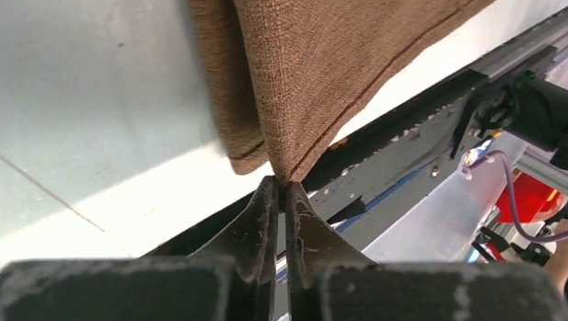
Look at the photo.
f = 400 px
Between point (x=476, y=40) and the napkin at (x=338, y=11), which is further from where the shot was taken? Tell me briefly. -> Point (x=476, y=40).
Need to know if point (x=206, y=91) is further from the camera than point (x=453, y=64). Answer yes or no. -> No
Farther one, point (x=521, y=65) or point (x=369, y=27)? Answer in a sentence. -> It would be point (x=521, y=65).
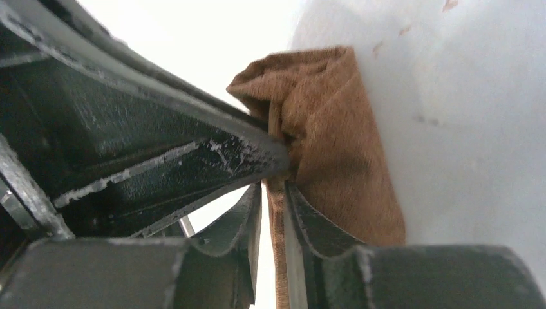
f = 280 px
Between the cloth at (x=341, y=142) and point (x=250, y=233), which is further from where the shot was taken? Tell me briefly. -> The cloth at (x=341, y=142).
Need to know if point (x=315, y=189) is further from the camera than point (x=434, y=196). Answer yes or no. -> Yes
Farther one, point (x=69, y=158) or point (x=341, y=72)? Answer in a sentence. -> It would be point (x=341, y=72).
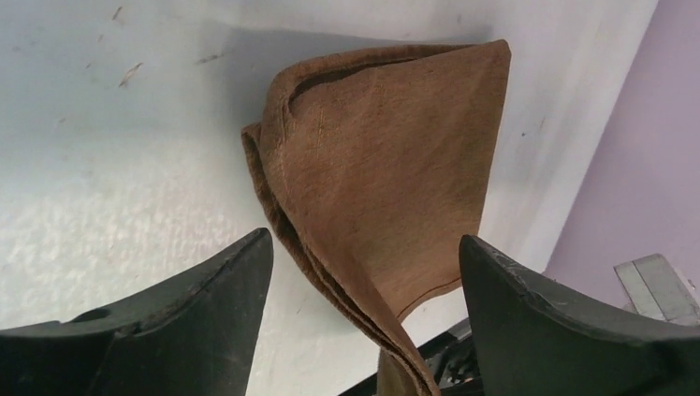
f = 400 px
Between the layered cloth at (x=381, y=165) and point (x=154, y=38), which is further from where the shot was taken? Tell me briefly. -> The layered cloth at (x=381, y=165).
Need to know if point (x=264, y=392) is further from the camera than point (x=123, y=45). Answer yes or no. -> Yes
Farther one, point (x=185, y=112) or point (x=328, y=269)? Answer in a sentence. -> It would be point (x=328, y=269).
